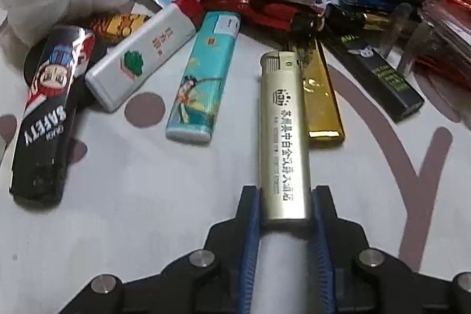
**Question:** Someone directly behind the camera, looking where it looks, wants to face the white lighter near (x=145, y=59). Should they turn right or left?
A. left
B. right
**Answer:** A

**Question:** When the teal lighter near (x=203, y=80) and the gold lighter near (x=322, y=96) are slid together sideways, which edge of the teal lighter near (x=203, y=80) makes contact, right or left?
A. right
B. left
**Answer:** A

**Question:** Reading the image from its top edge downward, does the silver lighter near (x=283, y=133) come after the white lighter near (x=145, y=59)?
A. no
B. yes
**Answer:** B

**Question:** If the robot collected items in top-down order as shown in the photo, which of the silver lighter near (x=283, y=133) or the teal lighter near (x=203, y=80) would be collected earlier?
A. the teal lighter
B. the silver lighter
**Answer:** A

**Question:** Would shifting the white lighter near (x=145, y=59) a little to the left in the picture bring it closer to the gold lighter near (x=322, y=96) there?
A. yes
B. no
**Answer:** B

**Question:** After rotating the image 360 degrees, is the teal lighter near (x=203, y=80) on the right or left of the silver lighter near (x=283, y=133)?
A. right
B. left
**Answer:** B

